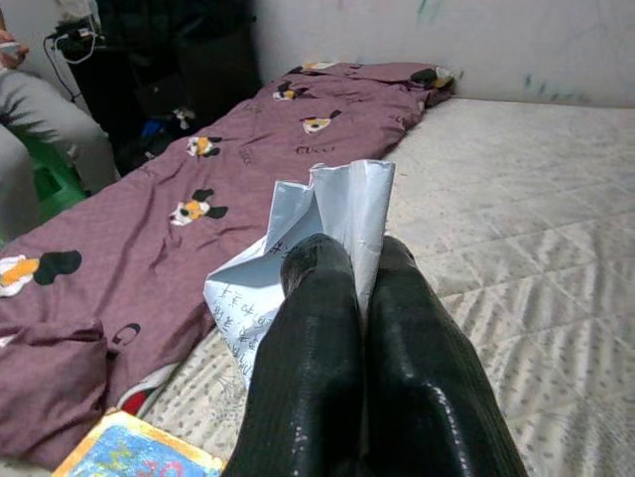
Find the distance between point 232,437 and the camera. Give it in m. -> 0.476
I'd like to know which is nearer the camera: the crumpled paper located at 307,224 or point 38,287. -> crumpled paper located at 307,224
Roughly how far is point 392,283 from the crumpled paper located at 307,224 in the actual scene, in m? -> 0.060
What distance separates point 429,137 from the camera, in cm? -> 104.8
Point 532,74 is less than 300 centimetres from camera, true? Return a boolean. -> True
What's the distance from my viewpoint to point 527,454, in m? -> 0.417
